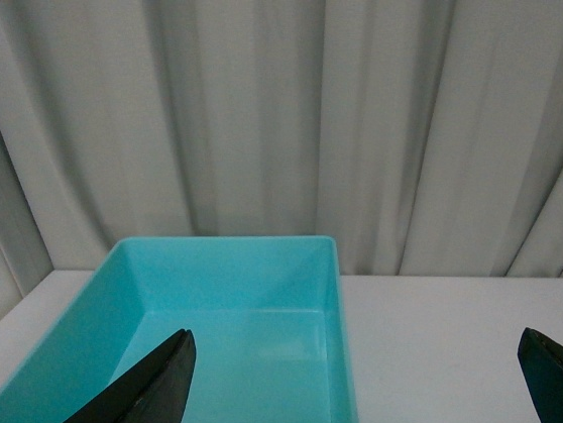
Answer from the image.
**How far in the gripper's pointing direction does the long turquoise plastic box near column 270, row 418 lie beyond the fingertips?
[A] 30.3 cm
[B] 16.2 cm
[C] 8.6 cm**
[B] 16.2 cm

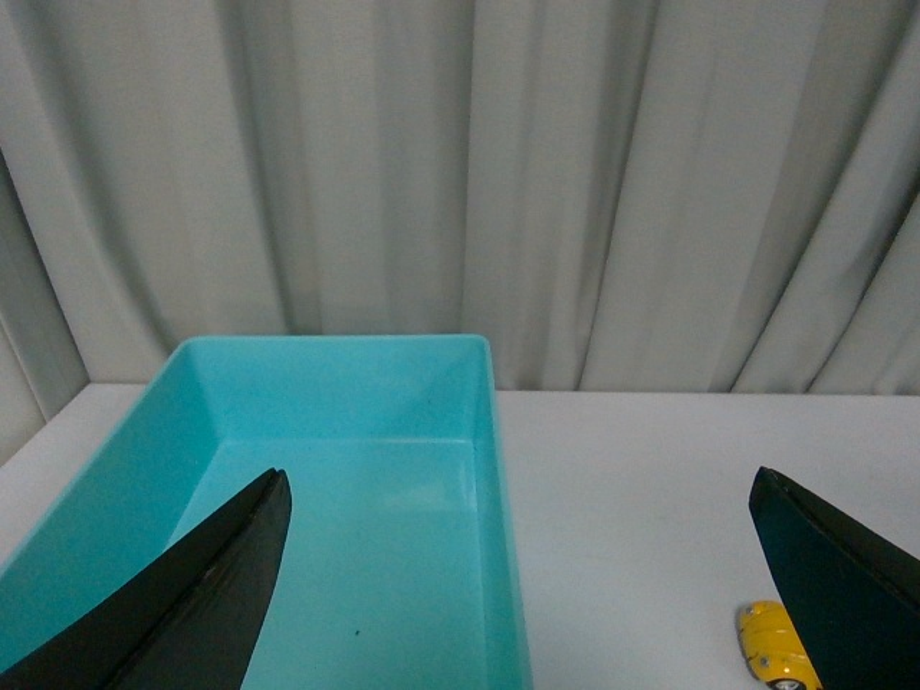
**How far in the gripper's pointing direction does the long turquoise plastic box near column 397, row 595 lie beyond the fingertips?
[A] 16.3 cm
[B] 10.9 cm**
[A] 16.3 cm

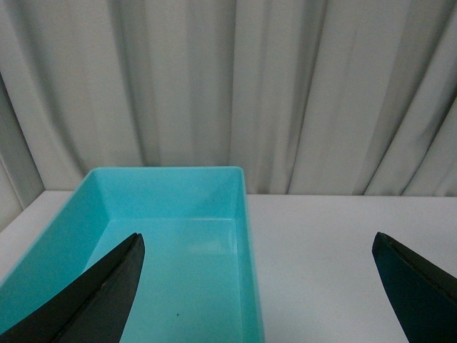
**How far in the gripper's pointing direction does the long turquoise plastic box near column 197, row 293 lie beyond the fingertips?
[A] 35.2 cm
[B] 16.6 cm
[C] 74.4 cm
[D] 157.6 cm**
[B] 16.6 cm

